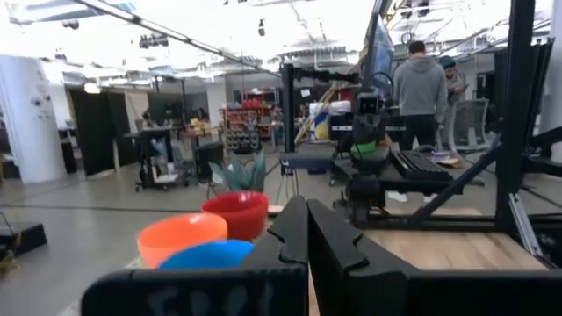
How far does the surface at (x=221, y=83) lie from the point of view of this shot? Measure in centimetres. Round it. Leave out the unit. 560
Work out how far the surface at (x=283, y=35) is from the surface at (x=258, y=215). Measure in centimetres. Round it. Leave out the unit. 540
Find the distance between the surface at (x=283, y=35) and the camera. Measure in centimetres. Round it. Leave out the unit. 531
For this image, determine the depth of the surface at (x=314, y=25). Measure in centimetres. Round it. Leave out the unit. 521
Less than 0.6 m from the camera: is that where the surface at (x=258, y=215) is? yes
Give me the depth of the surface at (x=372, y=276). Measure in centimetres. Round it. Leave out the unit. 5
